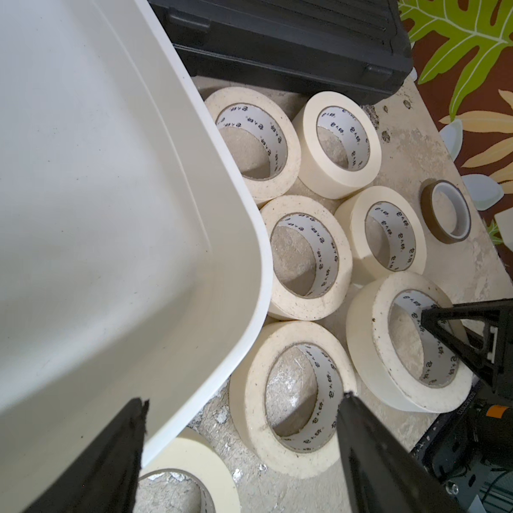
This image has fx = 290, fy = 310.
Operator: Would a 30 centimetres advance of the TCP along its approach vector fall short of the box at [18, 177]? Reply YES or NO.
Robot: NO
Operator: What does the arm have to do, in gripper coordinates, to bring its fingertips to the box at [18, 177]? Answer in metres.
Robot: The fingertips will meet the box at [18, 177] after a gripper-frame move of 0.181 metres left, 0.035 metres up and 0.165 metres forward.
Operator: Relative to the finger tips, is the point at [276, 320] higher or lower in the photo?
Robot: The point at [276, 320] is higher in the photo.
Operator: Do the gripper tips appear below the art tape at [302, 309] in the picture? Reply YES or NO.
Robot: YES.
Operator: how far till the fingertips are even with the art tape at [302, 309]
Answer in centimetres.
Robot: 15.2 centimetres along the approach axis.
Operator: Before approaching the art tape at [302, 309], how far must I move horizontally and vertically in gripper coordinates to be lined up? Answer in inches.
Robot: It's 2.0 inches right and 3.0 inches down in the gripper's frame.
